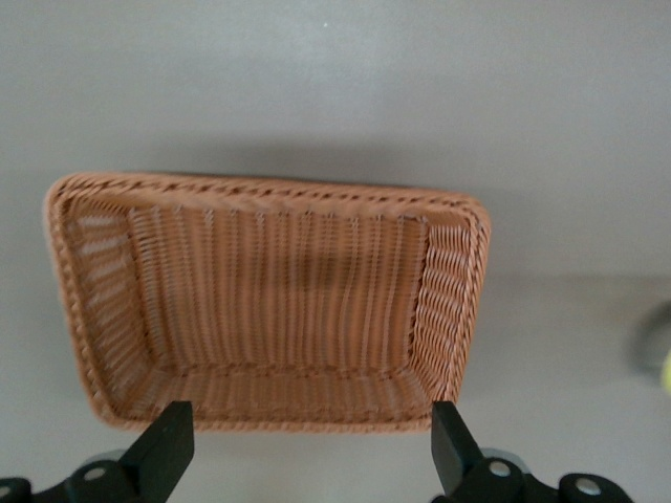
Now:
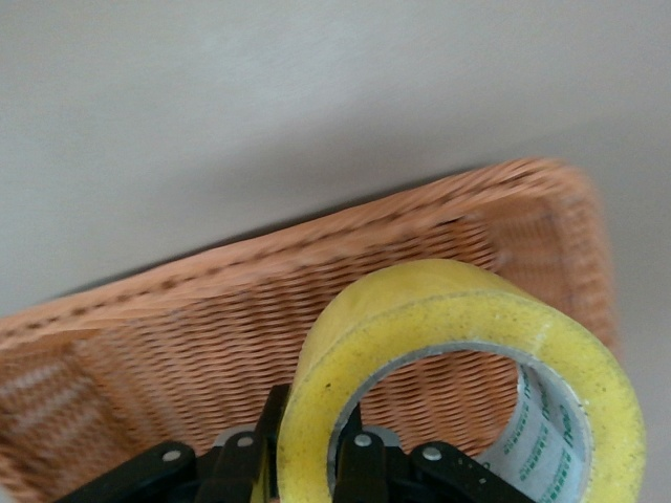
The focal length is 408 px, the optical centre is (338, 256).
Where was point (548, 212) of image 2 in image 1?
[467, 228]
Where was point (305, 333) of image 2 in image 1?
[292, 257]
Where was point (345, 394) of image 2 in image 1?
moved
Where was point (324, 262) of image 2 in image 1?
[325, 214]
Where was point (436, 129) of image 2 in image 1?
[421, 158]
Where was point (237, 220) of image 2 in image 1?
[278, 167]
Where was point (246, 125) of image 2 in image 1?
[310, 110]
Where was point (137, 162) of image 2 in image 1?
[230, 105]
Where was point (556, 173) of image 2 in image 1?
[475, 207]
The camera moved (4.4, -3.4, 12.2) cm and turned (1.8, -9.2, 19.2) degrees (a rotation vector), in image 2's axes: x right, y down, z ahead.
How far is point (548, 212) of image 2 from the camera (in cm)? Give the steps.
Same point in image 1: (467, 228)
Lens distortion: small
Without the rotation = (467, 228) rotated by (-1.8, 9.2, -19.2) degrees = (526, 185)
Parallax in y = 185 - 212 = -27 px
Pixels from centre = 185 - 256 = -71 px
Depth = (focal length · move down - pixels from centre · move ahead) / parallax = (408 · (-3.4) - (-71) · 12.2) / (-27) = (-1387.2 - (-866.2)) / (-27) = -521 / (-27) = 19.3 cm
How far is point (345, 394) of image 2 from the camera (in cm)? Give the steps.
Same point in image 1: it moved, so can't triangulate
Depth ≈ 11.4 cm
